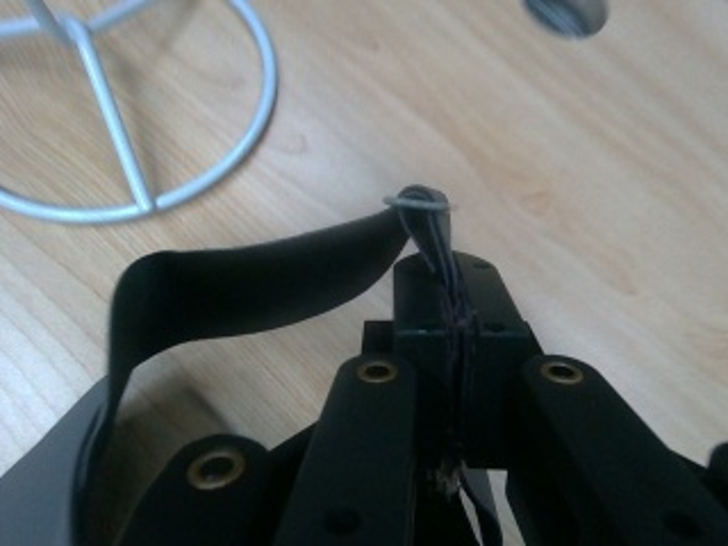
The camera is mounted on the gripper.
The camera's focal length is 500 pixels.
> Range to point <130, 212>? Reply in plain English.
The estimated depth of point <130, 212> from the camera is 190 mm.
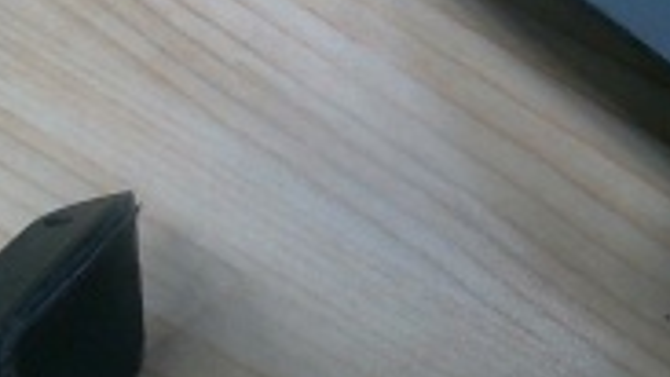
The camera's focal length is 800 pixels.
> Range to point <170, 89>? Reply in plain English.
The estimated depth of point <170, 89> from the camera is 126 mm.
